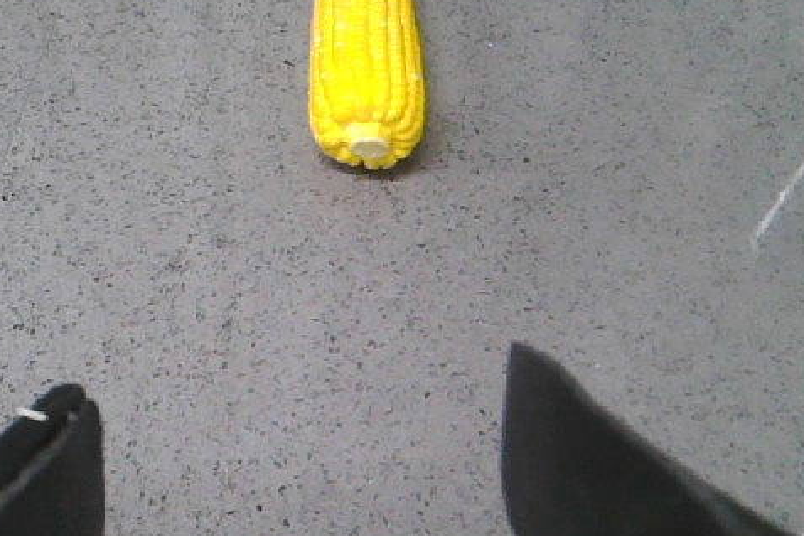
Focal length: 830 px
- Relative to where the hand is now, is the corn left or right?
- right
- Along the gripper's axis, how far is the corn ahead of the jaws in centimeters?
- 24.3 centimeters
